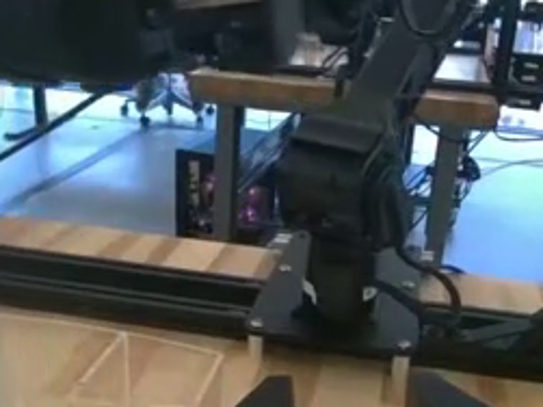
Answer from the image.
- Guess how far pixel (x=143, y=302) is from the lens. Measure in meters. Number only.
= 0.554
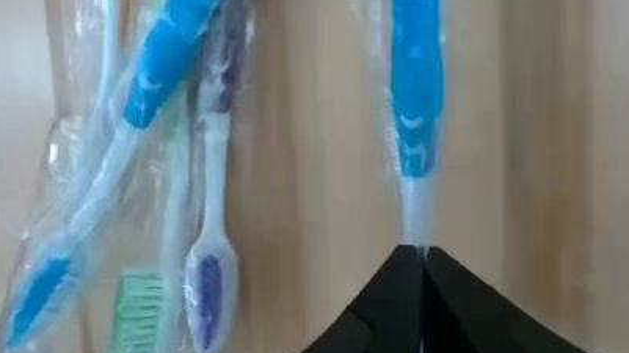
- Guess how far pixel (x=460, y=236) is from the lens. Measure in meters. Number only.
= 0.123
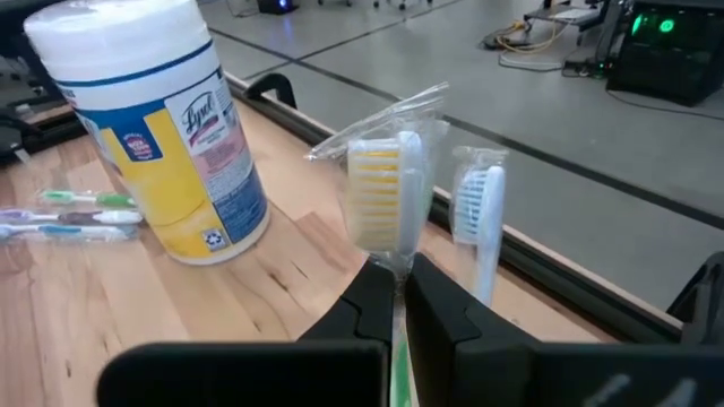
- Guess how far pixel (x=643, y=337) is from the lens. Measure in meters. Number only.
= 0.239
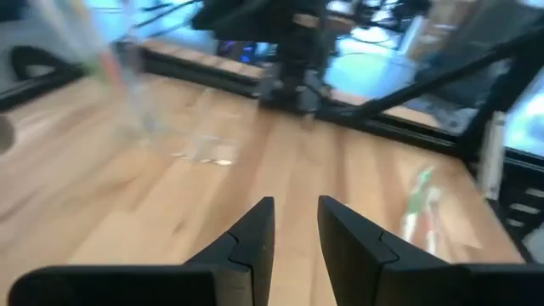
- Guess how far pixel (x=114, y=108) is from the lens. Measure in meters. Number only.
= 0.438
